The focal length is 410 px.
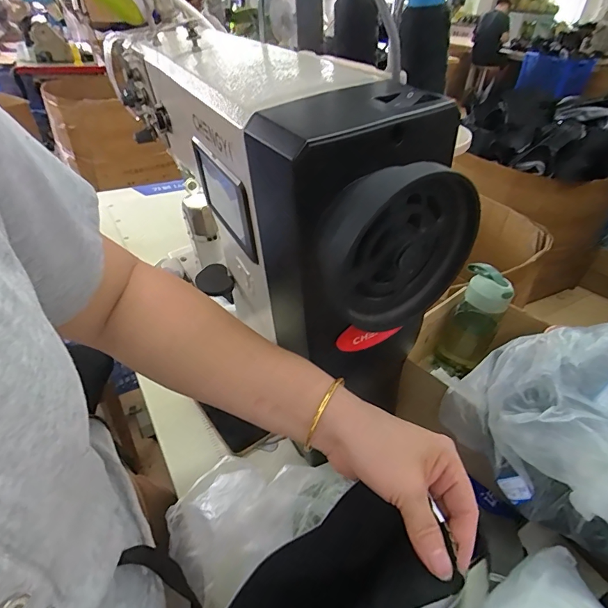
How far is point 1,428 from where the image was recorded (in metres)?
0.128

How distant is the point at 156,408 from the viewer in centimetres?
57.1

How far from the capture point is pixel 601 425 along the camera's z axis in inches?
14.45

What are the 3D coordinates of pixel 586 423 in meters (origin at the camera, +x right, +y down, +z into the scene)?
(0.252, 0.106, 0.362)

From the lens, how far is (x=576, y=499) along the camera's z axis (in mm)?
351

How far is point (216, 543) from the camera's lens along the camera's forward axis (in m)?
0.414

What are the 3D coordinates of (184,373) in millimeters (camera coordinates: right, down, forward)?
(-92, 54, 315)

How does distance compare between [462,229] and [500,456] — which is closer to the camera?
[462,229]

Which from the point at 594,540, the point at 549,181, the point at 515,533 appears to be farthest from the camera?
the point at 549,181

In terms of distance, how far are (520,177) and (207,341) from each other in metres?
2.120

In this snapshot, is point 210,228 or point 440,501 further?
point 210,228

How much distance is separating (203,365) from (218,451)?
0.922 feet

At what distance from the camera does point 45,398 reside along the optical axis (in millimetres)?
145

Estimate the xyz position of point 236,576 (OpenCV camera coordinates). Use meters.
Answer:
(-0.067, 0.270, 0.403)

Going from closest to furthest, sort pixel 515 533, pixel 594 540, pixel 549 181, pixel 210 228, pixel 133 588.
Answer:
pixel 133 588 → pixel 594 540 → pixel 515 533 → pixel 210 228 → pixel 549 181

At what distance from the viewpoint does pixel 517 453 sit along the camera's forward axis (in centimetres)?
40.3

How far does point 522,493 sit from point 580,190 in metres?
2.032

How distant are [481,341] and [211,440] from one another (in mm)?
434

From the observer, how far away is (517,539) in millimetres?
438

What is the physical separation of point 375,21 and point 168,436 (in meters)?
0.547

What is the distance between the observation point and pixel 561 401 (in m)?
0.389

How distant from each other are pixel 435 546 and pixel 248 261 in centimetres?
28.0

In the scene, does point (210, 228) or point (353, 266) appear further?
point (210, 228)
